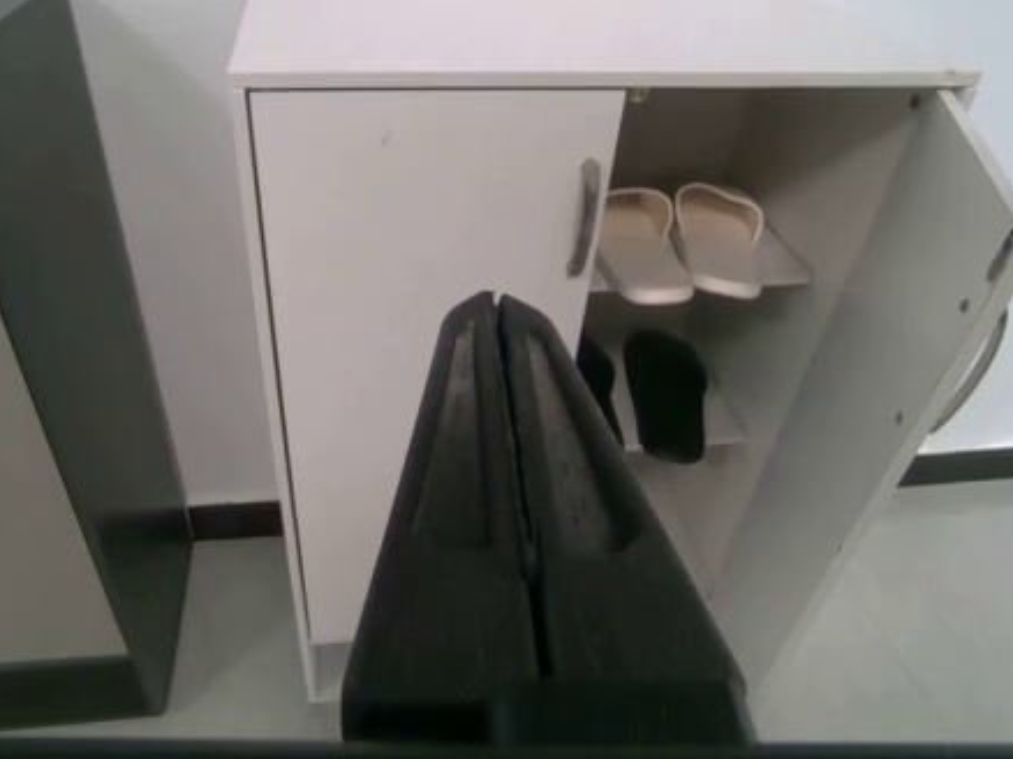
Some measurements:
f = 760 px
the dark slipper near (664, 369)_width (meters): 0.08
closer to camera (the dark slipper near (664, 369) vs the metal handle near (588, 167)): metal handle
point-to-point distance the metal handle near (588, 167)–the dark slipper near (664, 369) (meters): 0.40
